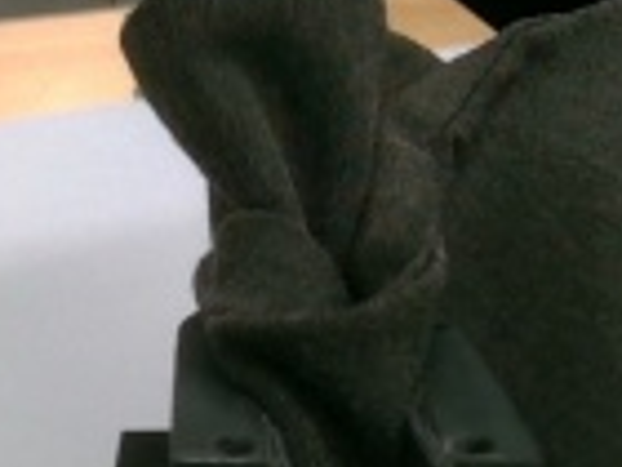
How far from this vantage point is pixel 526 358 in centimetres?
13.3

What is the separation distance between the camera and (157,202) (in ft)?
1.21

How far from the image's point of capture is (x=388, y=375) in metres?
0.09

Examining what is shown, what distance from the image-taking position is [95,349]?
0.30 m

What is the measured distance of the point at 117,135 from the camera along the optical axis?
39.3 cm

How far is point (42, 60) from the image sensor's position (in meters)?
0.45

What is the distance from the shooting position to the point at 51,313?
30.9 centimetres

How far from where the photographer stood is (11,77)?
16.79 inches

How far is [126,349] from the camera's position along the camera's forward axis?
0.31 meters
